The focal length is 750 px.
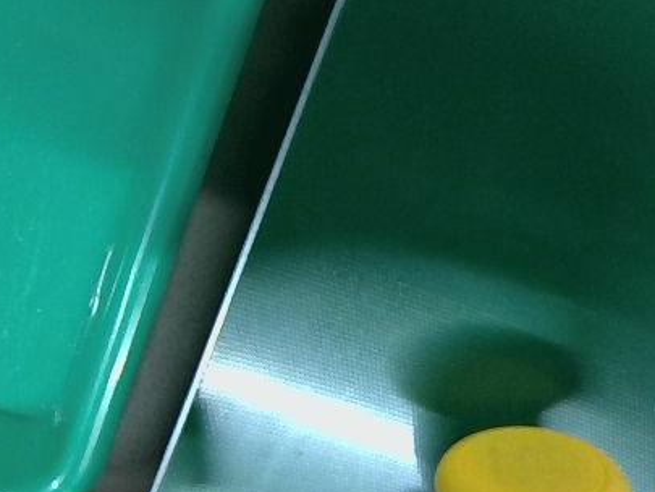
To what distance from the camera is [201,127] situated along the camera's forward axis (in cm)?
19.6

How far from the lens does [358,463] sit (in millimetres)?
164

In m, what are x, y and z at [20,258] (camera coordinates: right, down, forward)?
(-0.087, 0.004, 0.225)

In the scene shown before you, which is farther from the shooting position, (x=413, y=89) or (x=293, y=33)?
(x=293, y=33)

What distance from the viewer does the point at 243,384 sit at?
0.528ft

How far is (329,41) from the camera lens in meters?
0.15

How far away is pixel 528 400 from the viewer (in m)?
0.16

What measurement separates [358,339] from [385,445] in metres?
0.03

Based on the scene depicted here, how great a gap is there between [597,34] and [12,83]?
155 mm

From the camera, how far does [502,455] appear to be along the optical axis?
0.15m

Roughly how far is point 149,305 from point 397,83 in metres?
0.10

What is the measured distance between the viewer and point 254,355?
0.16 metres

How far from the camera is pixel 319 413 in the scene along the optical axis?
0.16 metres

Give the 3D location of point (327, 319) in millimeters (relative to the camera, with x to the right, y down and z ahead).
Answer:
(0, 16, 158)

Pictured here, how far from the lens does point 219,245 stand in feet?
0.73

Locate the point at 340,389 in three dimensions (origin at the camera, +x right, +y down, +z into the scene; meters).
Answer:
(0.003, 0.031, 0.161)

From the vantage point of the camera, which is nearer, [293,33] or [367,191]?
[367,191]

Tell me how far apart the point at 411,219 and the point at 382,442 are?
0.165 feet

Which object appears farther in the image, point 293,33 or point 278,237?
point 293,33

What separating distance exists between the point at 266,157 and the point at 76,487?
106 millimetres

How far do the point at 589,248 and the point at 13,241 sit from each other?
160 mm
